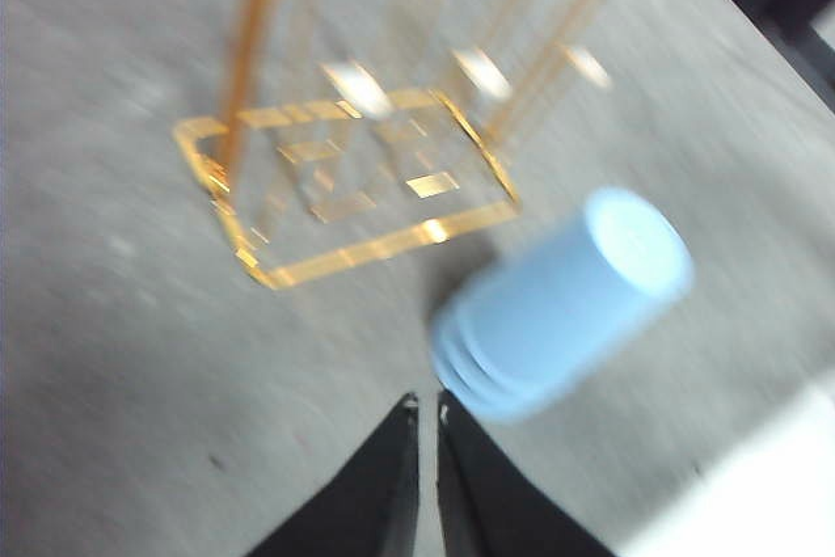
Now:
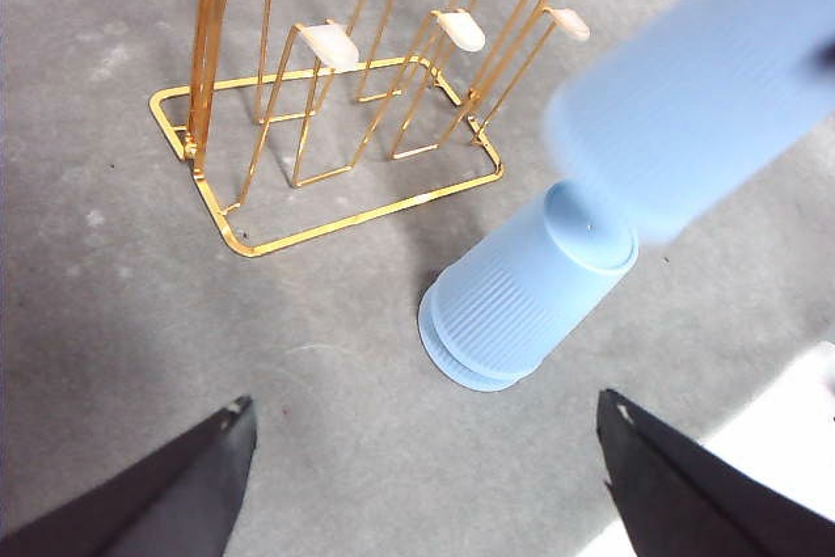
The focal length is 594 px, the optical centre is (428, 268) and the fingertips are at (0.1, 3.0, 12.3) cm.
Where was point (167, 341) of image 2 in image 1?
[189, 367]
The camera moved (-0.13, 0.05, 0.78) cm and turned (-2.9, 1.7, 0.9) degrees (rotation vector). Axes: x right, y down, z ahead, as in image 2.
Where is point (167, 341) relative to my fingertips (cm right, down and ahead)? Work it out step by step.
In image 1: (189, 367)
Lens distortion: small
Corrected for the turn = (189, 367) rotated by (2.9, -1.7, -0.9) degrees = (171, 341)
Disparity in x = 171 - 167 = 4 px, too small to triangulate
Depth by eye ~ 31.3 cm
Right of the camera = (x - centre x) * depth / focal length = (167 - 428) * 31.3 / 594 = -13.8 cm
Down from the camera = (y - centre y) * depth / focal length = (341 - 268) * 31.3 / 594 = 3.8 cm
Offset = (right, down, depth) - fingertips = (-13.8, 3.8, 31.3) - (0.1, 3.0, 12.3) = (-13.9, 0.8, 19.0) cm
If I closed now, would that point be between the fingertips? no
